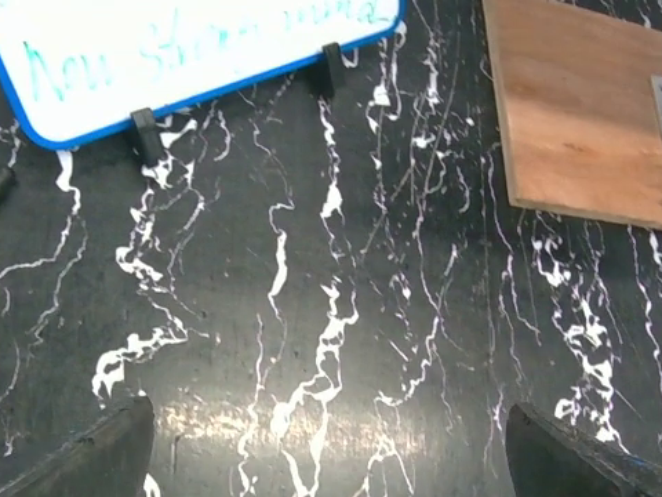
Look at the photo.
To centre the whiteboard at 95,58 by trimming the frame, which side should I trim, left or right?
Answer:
right
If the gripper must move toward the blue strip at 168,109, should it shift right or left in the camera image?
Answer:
left
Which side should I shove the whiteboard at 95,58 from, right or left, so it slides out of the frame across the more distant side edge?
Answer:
left
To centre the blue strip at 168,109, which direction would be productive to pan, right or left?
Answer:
left
